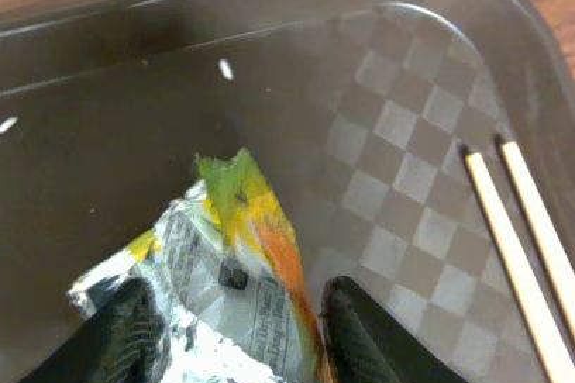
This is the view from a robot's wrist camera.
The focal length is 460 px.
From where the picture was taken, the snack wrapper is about 85 millimeters away.
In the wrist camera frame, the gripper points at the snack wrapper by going up.
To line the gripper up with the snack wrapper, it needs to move 3 millimeters left.
